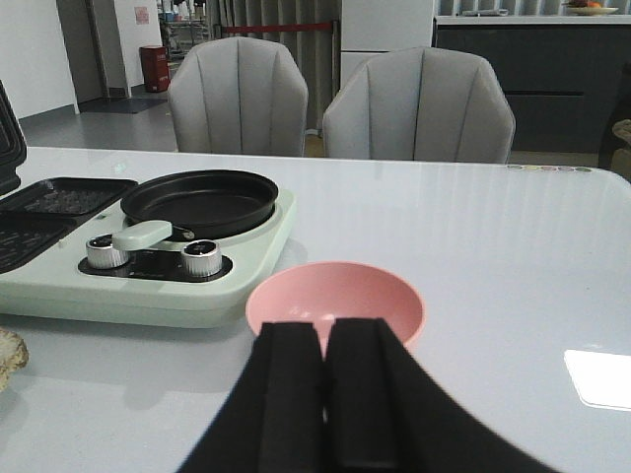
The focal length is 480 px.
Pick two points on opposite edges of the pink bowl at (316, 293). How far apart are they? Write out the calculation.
Actual span ≈ 13.1 cm
Edge pixels: (245, 310), (422, 302)
Span in pixels = √((422 − 245)² + (310 − 302)²) = 177 px
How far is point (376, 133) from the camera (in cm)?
133.1
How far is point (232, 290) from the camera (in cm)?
38.6
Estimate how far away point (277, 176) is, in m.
0.821
